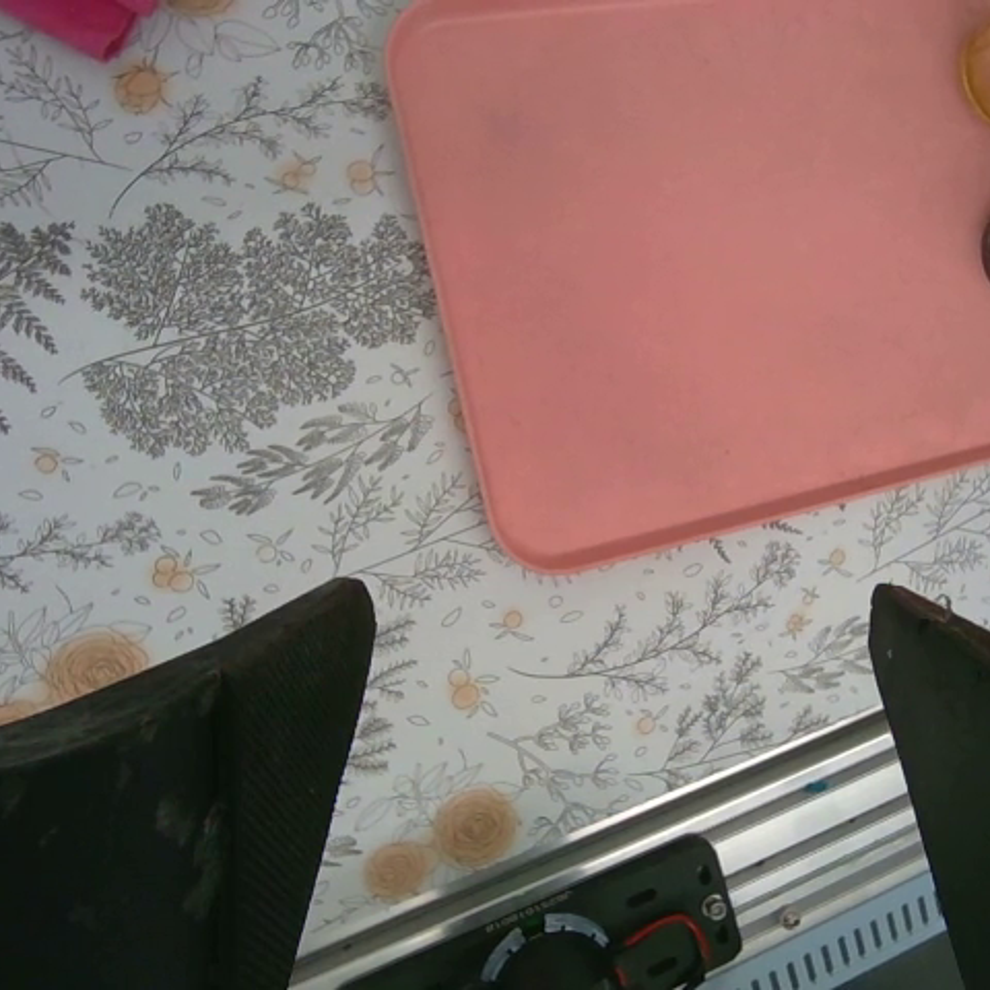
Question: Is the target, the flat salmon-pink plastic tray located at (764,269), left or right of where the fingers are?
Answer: It's right for the flat salmon-pink plastic tray located at (764,269).

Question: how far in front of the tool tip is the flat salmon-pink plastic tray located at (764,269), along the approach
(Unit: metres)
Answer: About 0.275m, forward only.

